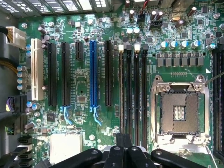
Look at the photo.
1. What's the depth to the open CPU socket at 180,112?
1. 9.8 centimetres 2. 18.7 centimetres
2
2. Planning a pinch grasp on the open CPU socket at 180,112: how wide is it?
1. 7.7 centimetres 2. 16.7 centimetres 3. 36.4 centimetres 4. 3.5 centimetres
1
